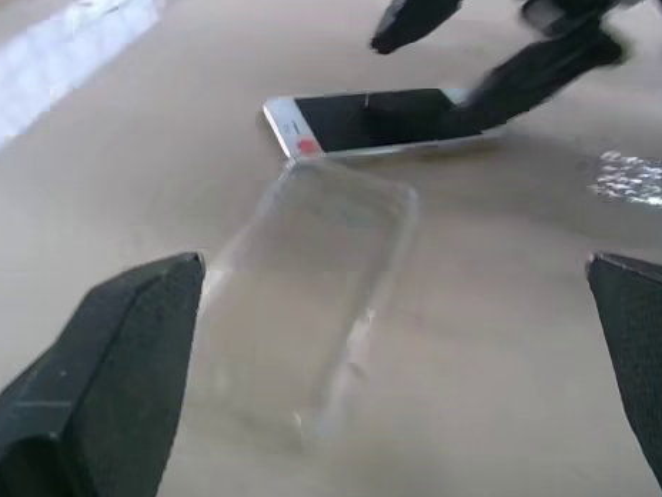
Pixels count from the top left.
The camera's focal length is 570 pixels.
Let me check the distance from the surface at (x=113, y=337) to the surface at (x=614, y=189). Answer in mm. 254
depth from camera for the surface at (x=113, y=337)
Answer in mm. 66
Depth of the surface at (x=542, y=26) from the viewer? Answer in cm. 23.7
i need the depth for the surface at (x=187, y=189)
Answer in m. 0.224
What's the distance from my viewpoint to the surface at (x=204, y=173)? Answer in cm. 23.3
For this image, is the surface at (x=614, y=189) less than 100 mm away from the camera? no
